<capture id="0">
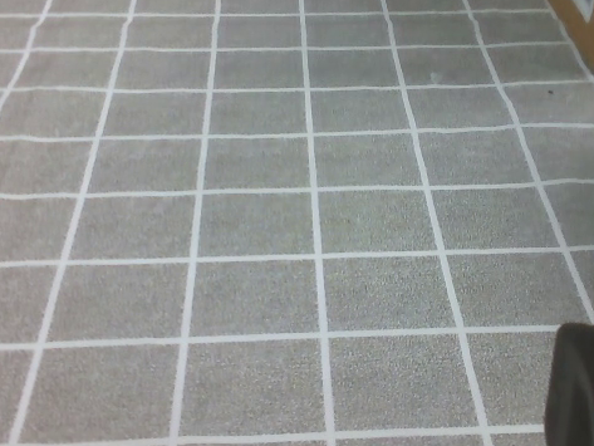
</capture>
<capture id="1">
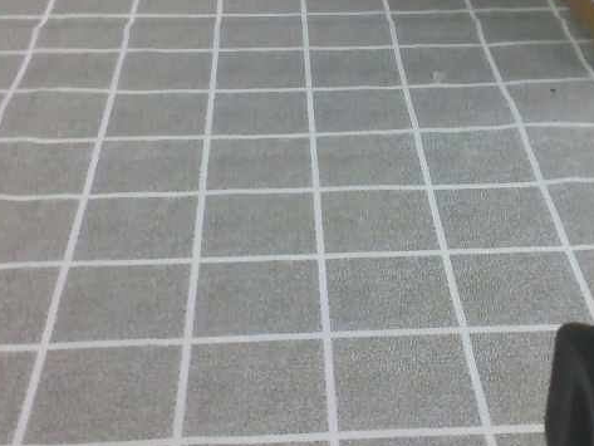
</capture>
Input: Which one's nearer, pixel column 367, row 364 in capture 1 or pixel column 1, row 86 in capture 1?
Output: pixel column 367, row 364 in capture 1
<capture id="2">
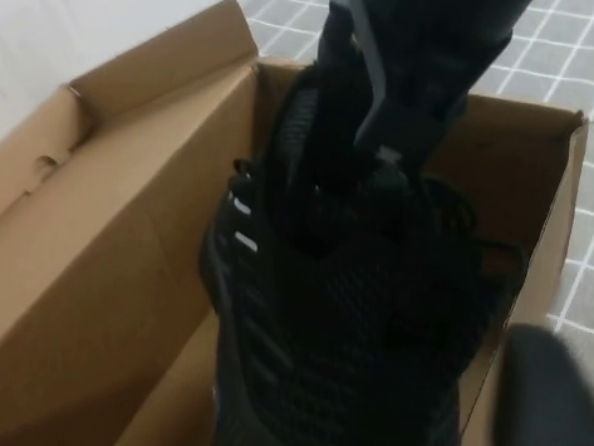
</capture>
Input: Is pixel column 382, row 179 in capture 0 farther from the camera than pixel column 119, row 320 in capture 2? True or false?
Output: false
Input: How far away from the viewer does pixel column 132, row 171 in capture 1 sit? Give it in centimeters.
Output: approximately 34.5 centimeters
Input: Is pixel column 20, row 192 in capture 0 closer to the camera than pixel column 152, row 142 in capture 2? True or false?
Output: true
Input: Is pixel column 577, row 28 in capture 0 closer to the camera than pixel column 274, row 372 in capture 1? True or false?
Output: false
